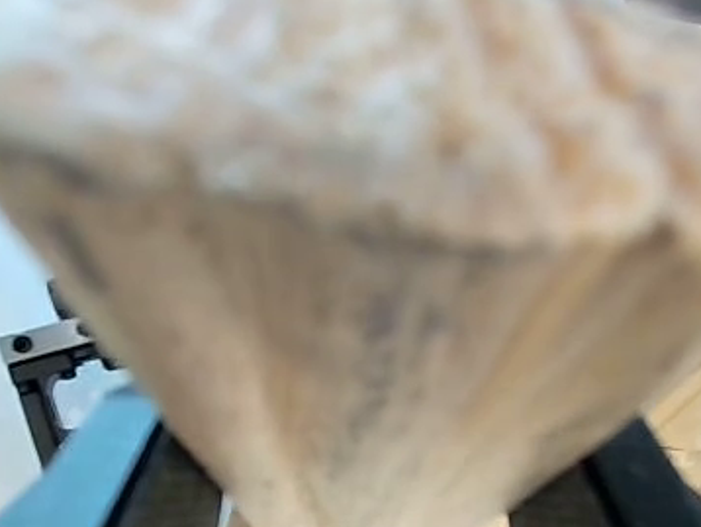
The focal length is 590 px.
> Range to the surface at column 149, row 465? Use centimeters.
6.2 centimeters
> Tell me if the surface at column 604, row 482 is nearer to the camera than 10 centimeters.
yes
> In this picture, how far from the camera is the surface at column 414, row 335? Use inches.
2.0 inches
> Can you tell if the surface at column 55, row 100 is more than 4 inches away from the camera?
no
